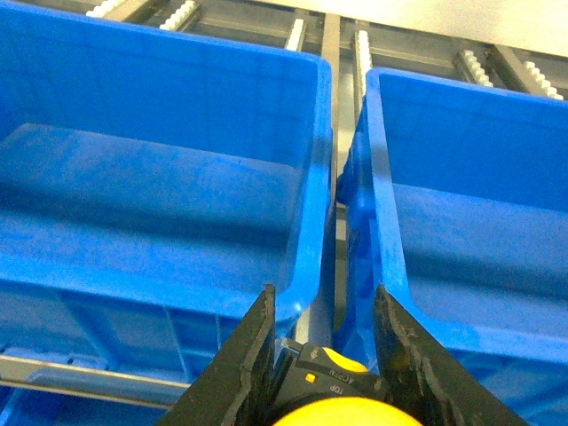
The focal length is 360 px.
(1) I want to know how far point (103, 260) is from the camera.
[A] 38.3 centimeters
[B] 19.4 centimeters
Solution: A
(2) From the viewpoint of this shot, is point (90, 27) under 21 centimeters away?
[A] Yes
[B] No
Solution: B
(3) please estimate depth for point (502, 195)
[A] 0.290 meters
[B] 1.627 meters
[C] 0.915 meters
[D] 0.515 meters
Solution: D
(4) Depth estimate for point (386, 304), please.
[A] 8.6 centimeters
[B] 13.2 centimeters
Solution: A
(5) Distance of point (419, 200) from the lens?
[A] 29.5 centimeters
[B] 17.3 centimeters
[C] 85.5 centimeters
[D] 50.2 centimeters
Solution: D
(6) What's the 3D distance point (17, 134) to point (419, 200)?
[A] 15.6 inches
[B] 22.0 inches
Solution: B
